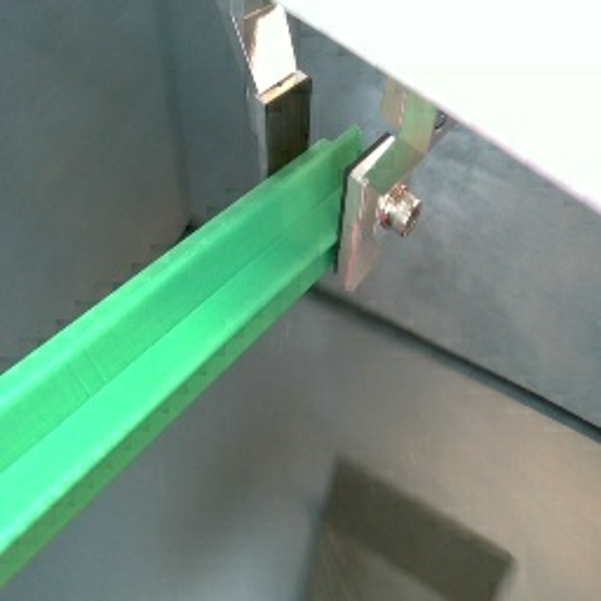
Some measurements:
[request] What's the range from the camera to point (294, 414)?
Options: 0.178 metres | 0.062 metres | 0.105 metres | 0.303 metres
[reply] 0.303 metres
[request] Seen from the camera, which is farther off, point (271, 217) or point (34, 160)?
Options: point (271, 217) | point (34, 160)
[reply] point (34, 160)
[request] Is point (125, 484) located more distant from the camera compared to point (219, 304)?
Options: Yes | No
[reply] Yes
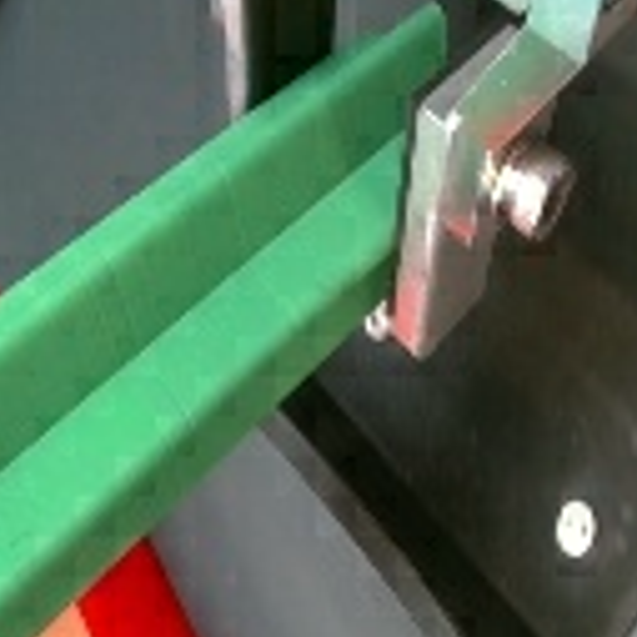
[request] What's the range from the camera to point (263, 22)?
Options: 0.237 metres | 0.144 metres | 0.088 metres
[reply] 0.144 metres
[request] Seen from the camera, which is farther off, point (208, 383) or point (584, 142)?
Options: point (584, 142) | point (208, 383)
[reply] point (584, 142)
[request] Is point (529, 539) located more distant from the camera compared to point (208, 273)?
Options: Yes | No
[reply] Yes
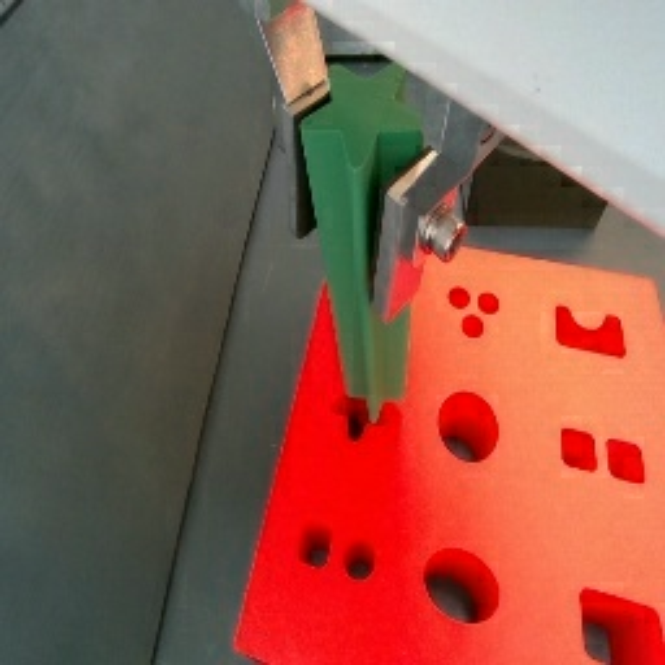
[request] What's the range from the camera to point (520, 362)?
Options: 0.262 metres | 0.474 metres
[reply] 0.262 metres
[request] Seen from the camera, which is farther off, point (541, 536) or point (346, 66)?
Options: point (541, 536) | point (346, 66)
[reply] point (346, 66)
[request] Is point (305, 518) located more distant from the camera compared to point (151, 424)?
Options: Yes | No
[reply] No
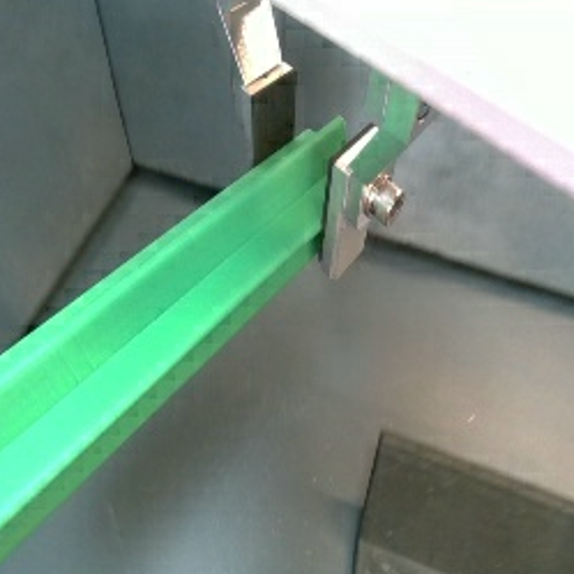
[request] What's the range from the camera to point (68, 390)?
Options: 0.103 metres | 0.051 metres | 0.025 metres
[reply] 0.103 metres
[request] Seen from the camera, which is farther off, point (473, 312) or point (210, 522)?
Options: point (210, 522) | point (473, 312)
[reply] point (473, 312)
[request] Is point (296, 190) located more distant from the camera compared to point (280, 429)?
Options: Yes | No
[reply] No
